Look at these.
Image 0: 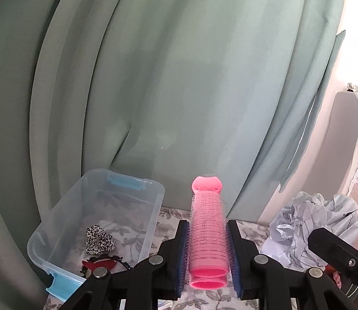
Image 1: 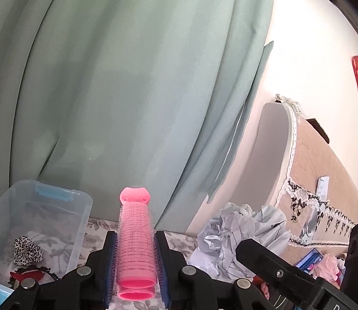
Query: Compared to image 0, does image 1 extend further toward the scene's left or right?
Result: right
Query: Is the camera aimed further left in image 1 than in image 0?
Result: no
